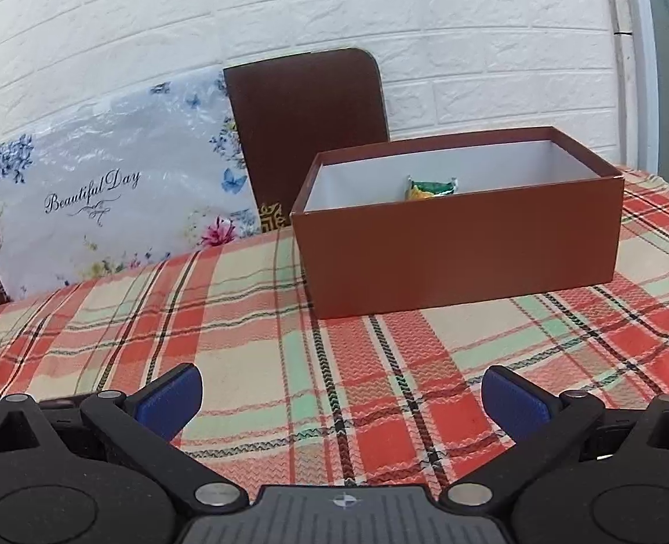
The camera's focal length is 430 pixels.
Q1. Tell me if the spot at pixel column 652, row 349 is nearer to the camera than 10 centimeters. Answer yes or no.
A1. No

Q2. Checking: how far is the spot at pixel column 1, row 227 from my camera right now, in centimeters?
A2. Approx. 51.1 centimeters

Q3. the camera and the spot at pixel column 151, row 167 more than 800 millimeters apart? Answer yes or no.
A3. No

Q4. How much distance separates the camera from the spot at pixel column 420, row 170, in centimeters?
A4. Approx. 46.3 centimeters

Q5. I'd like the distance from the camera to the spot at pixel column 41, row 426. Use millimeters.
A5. Approx. 65 millimeters

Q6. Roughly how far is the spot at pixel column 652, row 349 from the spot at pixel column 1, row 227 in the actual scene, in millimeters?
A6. Approx. 794 millimeters

